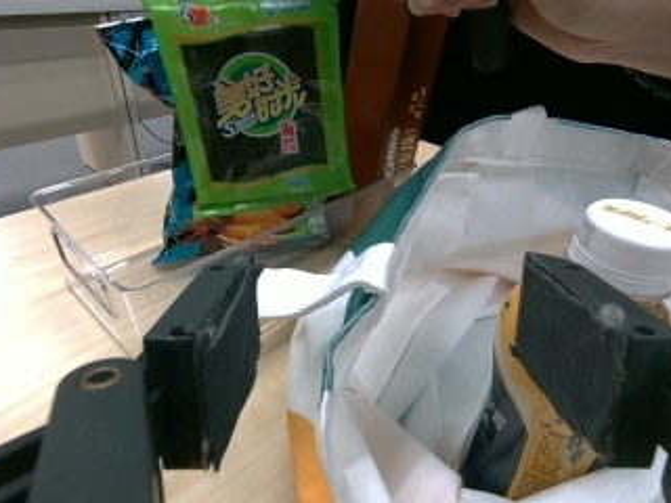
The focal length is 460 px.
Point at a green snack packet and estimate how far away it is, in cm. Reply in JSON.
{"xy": [248, 51], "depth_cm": 27.9}
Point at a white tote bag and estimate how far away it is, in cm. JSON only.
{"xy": [393, 334], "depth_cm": 30.6}
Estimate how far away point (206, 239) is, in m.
0.355
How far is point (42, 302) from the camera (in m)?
0.335
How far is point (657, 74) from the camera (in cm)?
26.0
